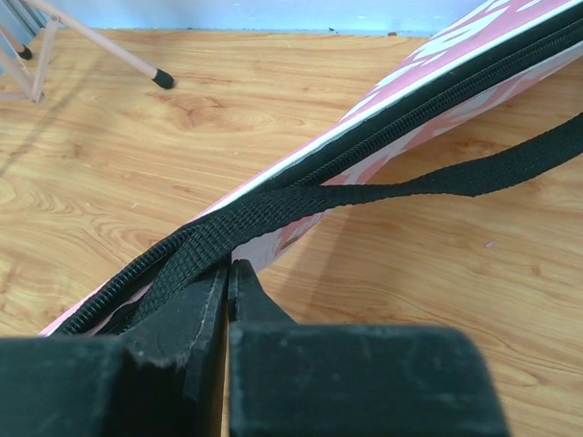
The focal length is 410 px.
Q: quick q: the point at (237, 179) farther from cam than the point at (298, 400)? Reply YES or NO.
A: YES
Q: Depth-wise, which is further back, the point at (555, 299) or the point at (37, 187)?
A: the point at (37, 187)
Q: Need depth of the point at (577, 415) from the camera. (in mm)
A: 277 millimetres
Q: Next, the distance between the point at (237, 179) and the point at (298, 400). (in mm)
A: 405 millimetres
Q: What's the camera's distance to the point at (212, 257), in mm?
A: 119 millimetres
